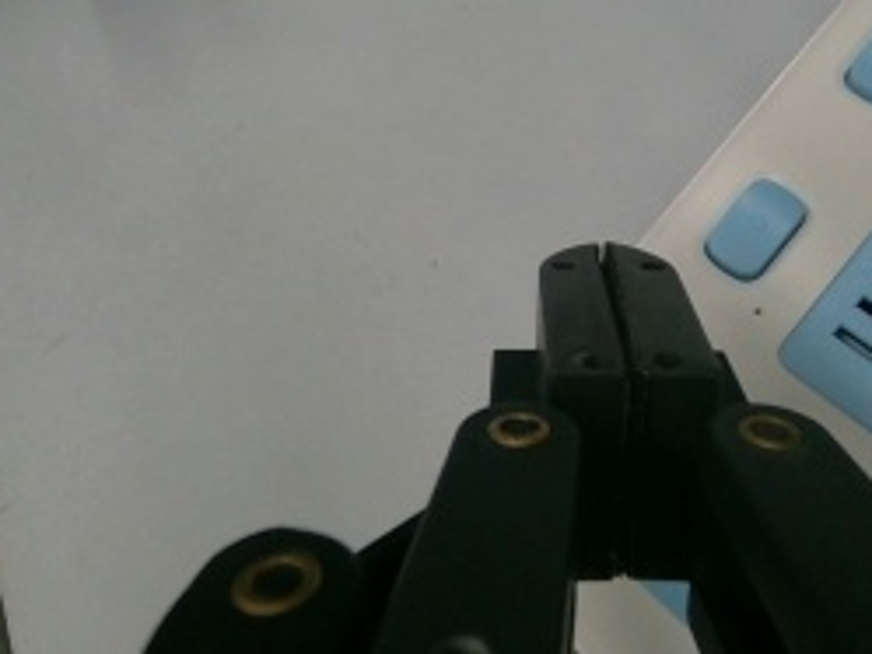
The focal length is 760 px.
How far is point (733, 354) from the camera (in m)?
0.13
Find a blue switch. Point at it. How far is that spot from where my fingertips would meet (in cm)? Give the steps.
Where the fingertips would meet: at (580, 292), depth: about 11.2 cm
Blue switch: at (758, 229), depth: about 13.5 cm
Ahead = object depth - fingertip depth = 13.5 - 11.2 = 2.3 cm
Right of the fingertips: about 3.3 cm
Down from the fingertips: about -1.0 cm
Straight-line distance = sqrt(ahead^2 + right^2 + down^2) = sqrt(2.3^2 + 3.3^2 + (-1.0)^2) = 4.1 cm
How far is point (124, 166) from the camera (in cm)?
22.0
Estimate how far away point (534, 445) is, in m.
0.07
